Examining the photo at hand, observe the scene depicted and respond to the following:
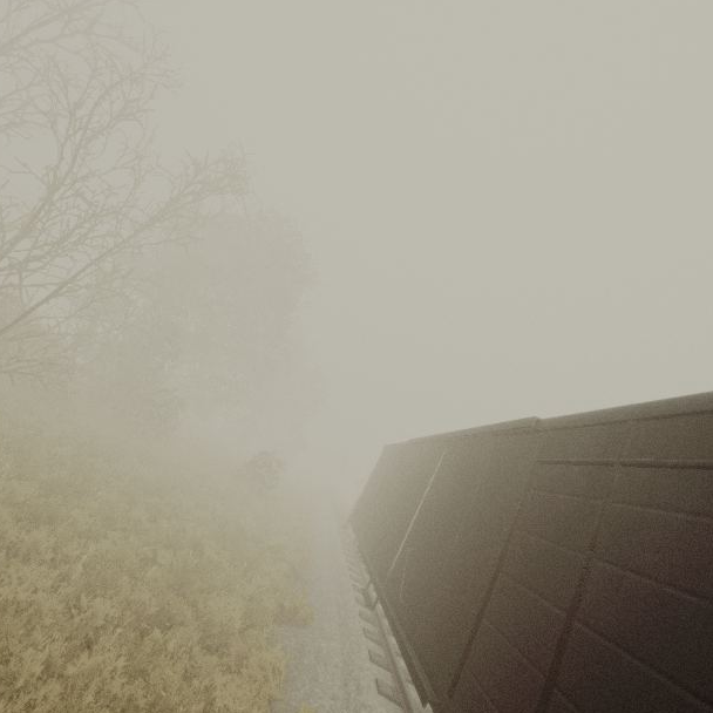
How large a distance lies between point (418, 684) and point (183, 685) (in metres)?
2.76

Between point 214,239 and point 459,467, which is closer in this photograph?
point 459,467

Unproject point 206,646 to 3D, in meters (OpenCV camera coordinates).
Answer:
(-2.55, 4.95, 6.32)

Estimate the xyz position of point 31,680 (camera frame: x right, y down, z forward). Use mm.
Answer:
(-3283, 3275, 3746)

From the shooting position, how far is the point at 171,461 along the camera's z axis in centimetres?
1691

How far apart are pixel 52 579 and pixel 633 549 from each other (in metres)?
6.95

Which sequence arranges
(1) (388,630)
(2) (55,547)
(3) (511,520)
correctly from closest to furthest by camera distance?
(3) (511,520) < (2) (55,547) < (1) (388,630)

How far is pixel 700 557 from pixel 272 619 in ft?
26.1

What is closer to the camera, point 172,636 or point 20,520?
point 172,636

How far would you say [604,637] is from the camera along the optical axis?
272cm

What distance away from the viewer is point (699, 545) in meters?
2.44

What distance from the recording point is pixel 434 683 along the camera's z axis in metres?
4.37

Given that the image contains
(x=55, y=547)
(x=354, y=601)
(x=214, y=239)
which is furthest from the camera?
(x=214, y=239)

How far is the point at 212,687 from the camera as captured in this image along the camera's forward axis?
16.1ft

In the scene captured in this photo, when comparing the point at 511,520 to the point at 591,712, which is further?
the point at 511,520

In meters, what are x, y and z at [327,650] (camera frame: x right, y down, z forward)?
(-0.56, 5.68, 7.15)

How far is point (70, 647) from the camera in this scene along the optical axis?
4437 mm

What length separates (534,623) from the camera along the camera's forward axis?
3.42m

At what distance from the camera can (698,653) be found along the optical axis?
2137mm

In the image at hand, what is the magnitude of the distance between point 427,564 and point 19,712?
16.8ft

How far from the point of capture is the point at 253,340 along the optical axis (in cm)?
2623
